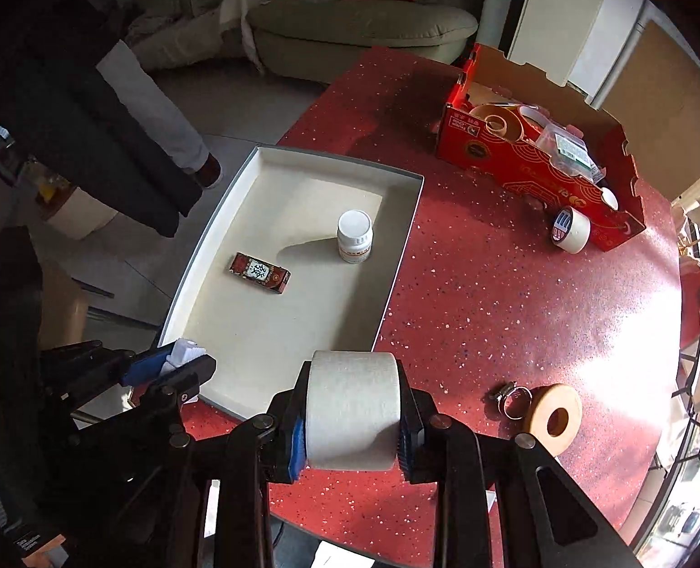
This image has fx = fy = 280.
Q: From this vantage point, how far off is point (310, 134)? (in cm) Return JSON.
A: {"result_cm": 35}
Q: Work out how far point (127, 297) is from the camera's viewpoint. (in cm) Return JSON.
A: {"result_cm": 91}
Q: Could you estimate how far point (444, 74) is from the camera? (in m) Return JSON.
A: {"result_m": 0.39}
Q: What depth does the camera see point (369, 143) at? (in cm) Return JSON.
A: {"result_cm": 34}
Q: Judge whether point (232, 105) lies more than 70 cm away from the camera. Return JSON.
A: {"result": true}
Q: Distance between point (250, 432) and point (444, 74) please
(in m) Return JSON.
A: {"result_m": 0.58}
